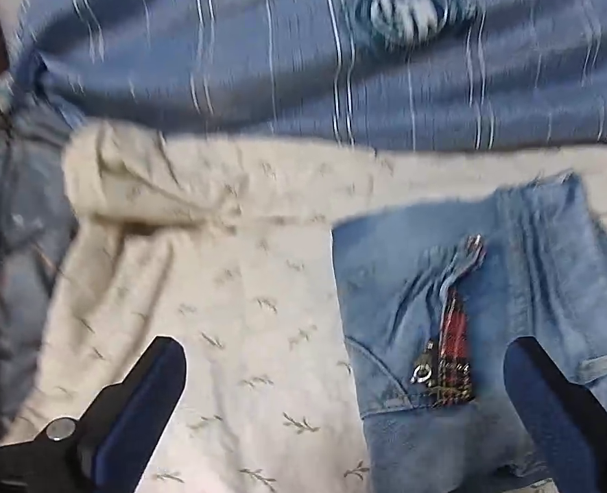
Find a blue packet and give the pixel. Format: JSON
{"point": null}
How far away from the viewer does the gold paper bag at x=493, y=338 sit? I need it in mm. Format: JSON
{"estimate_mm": null}
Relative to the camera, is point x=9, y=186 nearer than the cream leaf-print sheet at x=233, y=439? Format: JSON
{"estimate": false}
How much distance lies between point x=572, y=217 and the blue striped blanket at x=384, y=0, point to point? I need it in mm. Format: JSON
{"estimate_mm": 317}
